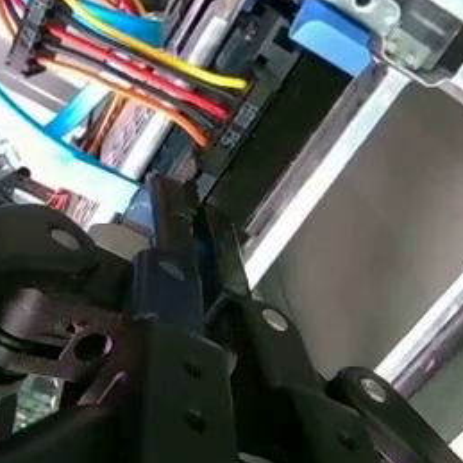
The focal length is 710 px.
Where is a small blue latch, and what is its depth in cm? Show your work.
Pixel: (322, 29)
Edge pixels: (297, 14), (371, 58)
Span in pixels = √((371 − 297)² + (58 − 14)²) = 86 px
True span ≈ 1.7 cm
Distance = focal length × true span / span in pixels = 710 × 1.7 / 86 = 14.0 cm
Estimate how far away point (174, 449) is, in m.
0.077
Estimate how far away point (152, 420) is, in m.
0.079
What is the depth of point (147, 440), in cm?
7.6
